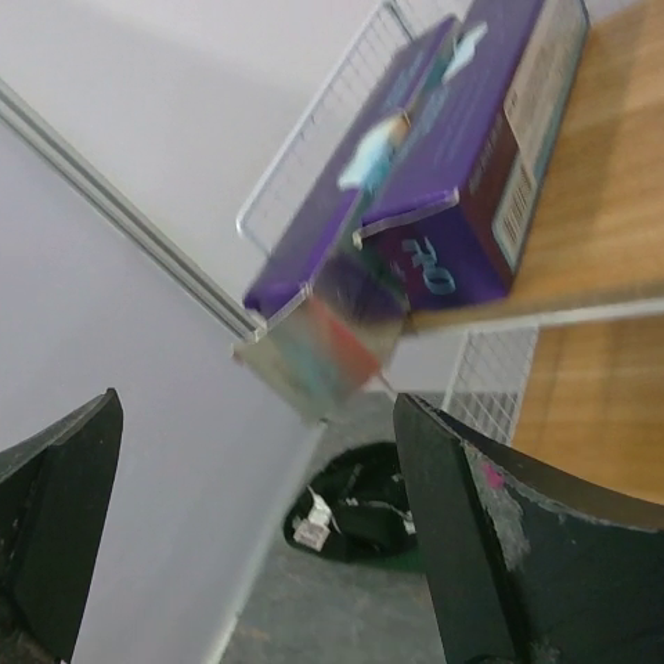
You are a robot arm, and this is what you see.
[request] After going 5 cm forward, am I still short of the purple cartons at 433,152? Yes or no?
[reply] yes
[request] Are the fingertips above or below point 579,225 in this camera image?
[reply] below
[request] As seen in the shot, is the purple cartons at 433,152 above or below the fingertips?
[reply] above
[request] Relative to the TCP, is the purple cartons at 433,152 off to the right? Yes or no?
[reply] yes
